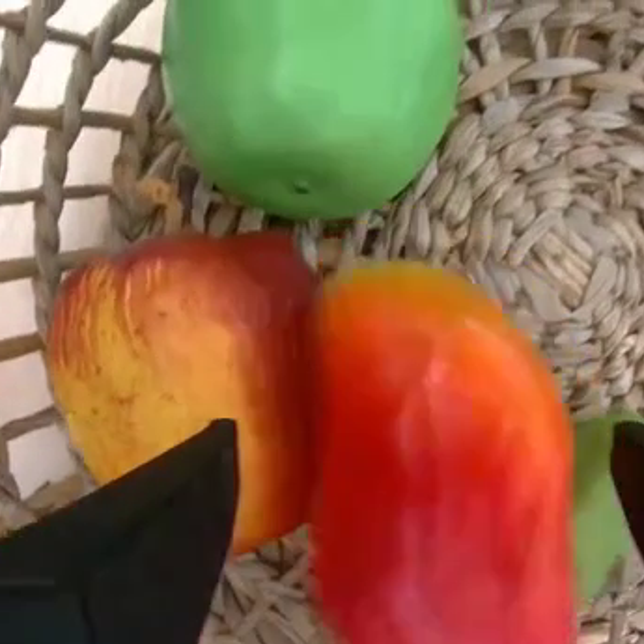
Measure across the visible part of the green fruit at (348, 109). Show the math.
Physical span ≈ 7.2 cm
Endpoints: (174, 109), (452, 109)
Span in pixels = 452 − 174 = 278 px
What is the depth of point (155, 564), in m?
0.073
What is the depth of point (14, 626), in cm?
4.9
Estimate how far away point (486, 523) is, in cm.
10.8
